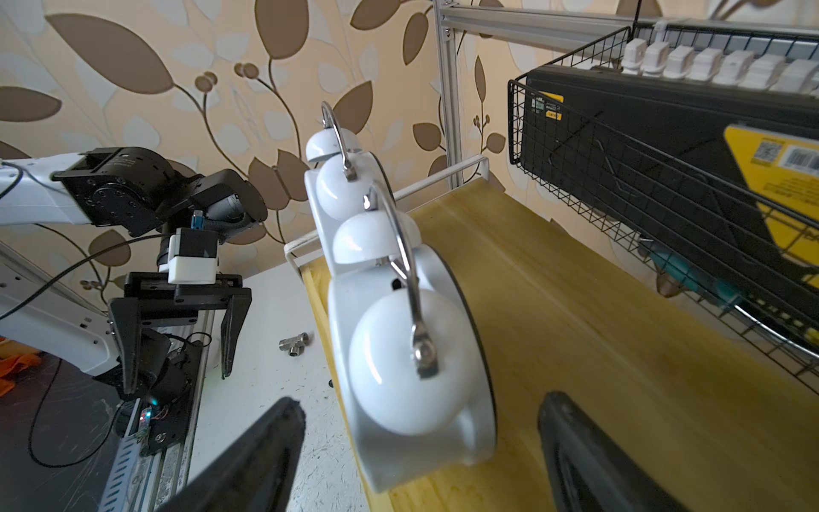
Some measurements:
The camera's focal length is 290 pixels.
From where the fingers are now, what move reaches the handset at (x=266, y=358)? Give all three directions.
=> I don't see any handset in this image.
